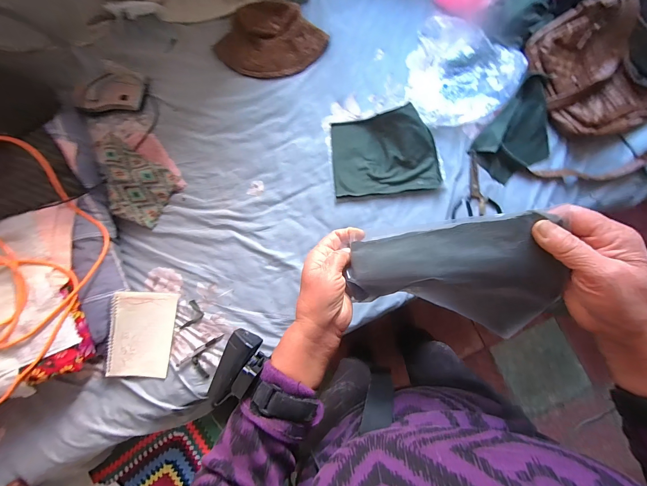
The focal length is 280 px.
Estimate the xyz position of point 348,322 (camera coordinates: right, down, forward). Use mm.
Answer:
(27, 87, 311)

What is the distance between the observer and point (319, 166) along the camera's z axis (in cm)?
77.2

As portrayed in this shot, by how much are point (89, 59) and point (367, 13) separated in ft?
2.520

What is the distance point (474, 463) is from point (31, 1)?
130.3 centimetres

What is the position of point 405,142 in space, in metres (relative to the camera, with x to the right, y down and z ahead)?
(0.209, -0.257, 0.727)

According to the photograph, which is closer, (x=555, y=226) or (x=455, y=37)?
(x=555, y=226)

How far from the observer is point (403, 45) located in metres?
0.803

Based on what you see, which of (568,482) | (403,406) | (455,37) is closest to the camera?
(568,482)

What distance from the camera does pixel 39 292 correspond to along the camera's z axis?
622 mm

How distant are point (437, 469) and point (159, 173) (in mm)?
854

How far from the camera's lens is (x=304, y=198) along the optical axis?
76.9 cm

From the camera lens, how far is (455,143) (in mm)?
748

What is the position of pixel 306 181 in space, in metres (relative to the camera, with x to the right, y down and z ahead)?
(-0.047, -0.167, 0.774)

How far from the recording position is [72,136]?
30.10 inches

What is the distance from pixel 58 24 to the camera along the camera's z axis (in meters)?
0.816

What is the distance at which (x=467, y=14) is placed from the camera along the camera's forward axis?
30.27 inches

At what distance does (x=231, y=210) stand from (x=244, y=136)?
0.218m

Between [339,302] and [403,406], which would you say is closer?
[339,302]

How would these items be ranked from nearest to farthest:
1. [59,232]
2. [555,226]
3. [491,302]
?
[555,226] → [491,302] → [59,232]

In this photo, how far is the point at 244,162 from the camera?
2.610 ft

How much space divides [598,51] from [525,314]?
2.484 feet

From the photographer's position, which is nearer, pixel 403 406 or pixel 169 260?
pixel 403 406

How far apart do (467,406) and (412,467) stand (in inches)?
6.80
